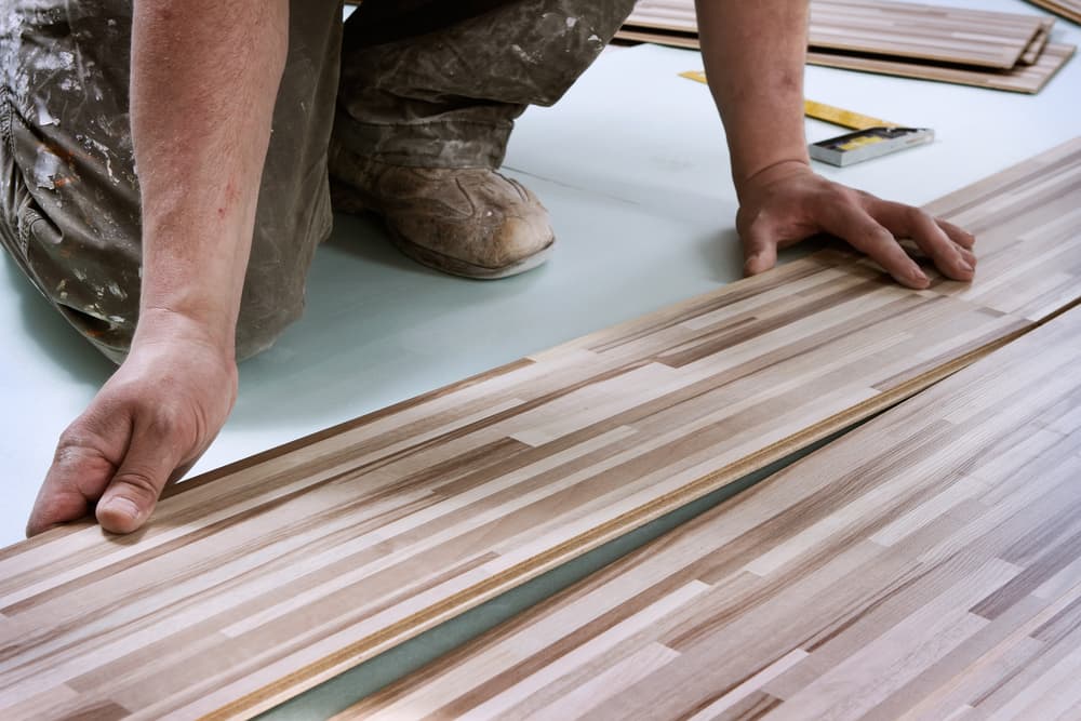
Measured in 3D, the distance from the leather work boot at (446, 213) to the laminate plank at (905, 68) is 78 cm.
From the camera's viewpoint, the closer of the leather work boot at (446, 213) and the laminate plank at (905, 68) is the leather work boot.
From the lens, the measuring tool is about 171 cm away.
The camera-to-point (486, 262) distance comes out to 143 cm.
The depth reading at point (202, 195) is 112 cm.
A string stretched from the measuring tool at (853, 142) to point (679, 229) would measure 27 cm.
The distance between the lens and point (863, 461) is 112 cm.
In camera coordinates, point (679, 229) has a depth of 154 cm.
